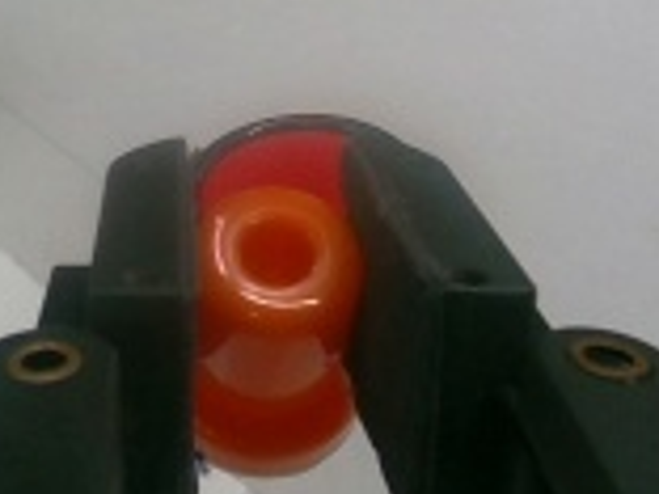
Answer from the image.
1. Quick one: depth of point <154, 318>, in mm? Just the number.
67
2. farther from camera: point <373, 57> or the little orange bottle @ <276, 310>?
point <373, 57>
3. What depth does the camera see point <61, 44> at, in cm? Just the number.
33
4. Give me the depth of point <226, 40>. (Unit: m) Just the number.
0.32
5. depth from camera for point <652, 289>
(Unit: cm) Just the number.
23
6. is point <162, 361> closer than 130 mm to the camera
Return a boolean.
True
